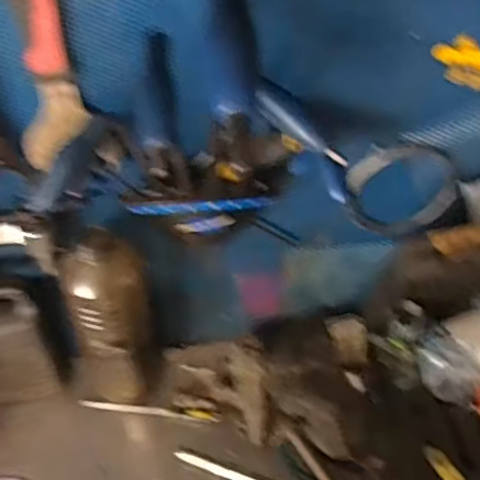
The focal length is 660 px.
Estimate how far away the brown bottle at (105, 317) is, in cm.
69.3
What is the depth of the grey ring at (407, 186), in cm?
68.3
